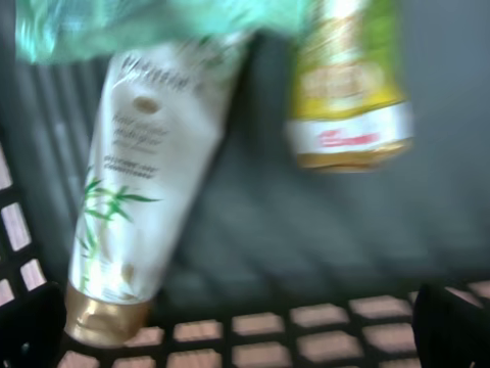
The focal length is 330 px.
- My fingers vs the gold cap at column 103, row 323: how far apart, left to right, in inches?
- 2.7 in left
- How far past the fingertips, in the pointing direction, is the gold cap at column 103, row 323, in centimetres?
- approx. 5.5 cm
